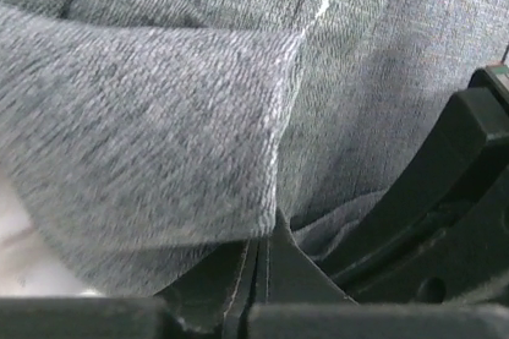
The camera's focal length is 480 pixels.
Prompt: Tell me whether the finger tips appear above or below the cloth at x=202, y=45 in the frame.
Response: Below.

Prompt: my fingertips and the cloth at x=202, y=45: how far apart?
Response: 0.060 m.

